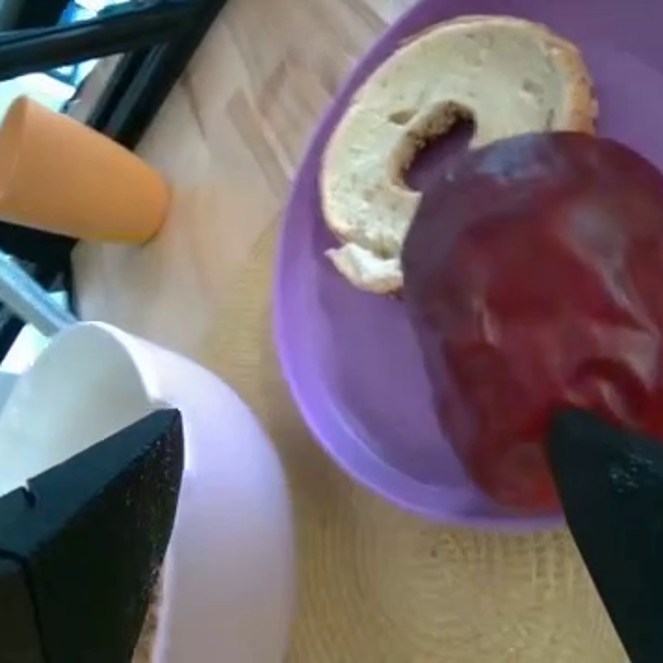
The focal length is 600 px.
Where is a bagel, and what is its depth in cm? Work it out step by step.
Position in the image: (485, 69)
Edges: (328, 227), (558, 35)
Size in the image = √((558 − 328)² + (227 − 35)²) = 300 px
Real size ≈ 10.0 cm
Distance = focal length × real size / size in the image = 600 × 10.0 / 300 = 20.0 cm
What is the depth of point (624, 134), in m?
0.182
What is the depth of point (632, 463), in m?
0.080
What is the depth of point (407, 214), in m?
0.217
